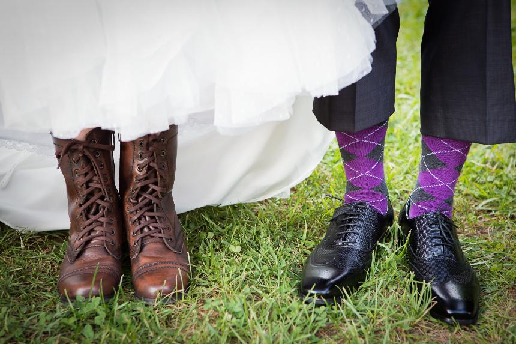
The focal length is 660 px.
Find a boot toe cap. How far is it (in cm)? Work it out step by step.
Position in the image: (88, 284)
Edges: (57, 286), (119, 281)
Size in the image = sqrt((119 - 57)^2 + (286 - 281)^2) = 62 px
Actual size: about 9.4 cm
Depth = focal length * actual size / size in the image = 660 * 9.4 / 62 = 100.1 cm
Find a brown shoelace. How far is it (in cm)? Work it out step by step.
Position in the image: (90, 193)
Edges: (84, 142), (98, 239)
Size in the image = sqrt((98 - 84)^2 + (239 - 142)^2) = 98 px
Actual size: about 15.7 cm
Depth = focal length * actual size / size in the image = 660 * 15.7 / 98 = 105.7 cm
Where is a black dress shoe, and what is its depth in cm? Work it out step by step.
Position in the image: (441, 265)
Edges: (410, 200), (468, 324)
Size in the image = sqrt((468 - 410)^2 + (324 - 200)^2) = 137 px
Actual size: about 21.6 cm
Depth = focal length * actual size / size in the image = 660 * 21.6 / 137 = 104.1 cm
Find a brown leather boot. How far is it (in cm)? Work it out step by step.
Position in the image: (153, 217)
Edges: (146, 135), (164, 301)
Size in the image = sqrt((164 - 146)^2 + (301 - 135)^2) = 167 px
Actual size: about 26.9 cm
Depth = focal length * actual size / size in the image = 660 * 26.9 / 167 = 106.3 cm
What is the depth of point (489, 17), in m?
0.99
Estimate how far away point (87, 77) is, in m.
0.91
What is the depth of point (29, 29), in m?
0.92
